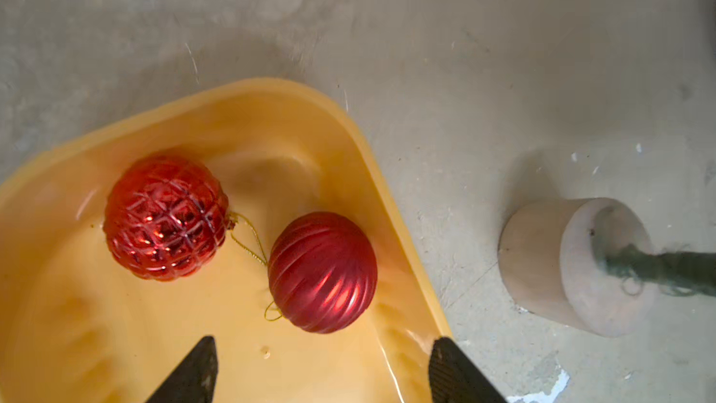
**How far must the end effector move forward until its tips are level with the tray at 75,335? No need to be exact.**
4cm along the approach axis.

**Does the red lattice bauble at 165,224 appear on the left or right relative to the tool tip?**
Easy: left.

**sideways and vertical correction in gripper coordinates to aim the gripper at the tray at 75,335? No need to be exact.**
The gripper should go 12cm left and 5cm down.

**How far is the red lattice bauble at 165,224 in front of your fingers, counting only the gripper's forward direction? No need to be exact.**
That'd be 6cm.

